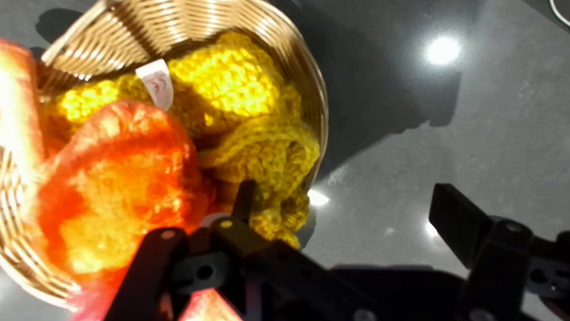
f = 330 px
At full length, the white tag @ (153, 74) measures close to 0.9 in.
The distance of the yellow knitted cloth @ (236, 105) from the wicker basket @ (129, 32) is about 3.1 in.
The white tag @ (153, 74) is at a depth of 6.6 in.
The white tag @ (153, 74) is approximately 0.5 in in width.
